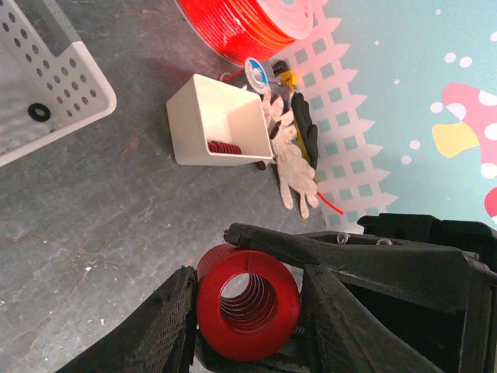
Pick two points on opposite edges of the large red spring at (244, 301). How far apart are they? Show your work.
Actual size ≈ 3.1 cm
Endpoints: (196, 301), (300, 303)
Size in pixels = √((300 − 196)² + (303 − 301)²) = 104 px
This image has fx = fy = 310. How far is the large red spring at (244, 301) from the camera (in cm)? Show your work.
Distance from the camera = focal length × actual size / size in pixels = 310 × 3.1 / 104 = 9.2 cm
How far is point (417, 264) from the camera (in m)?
0.107
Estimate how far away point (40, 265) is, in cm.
28.1
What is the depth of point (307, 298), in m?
0.094
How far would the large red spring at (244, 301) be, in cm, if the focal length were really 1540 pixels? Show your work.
Distance from the camera = focal length × actual size / size in pixels = 1540 × 3.1 / 104 = 45.9 cm
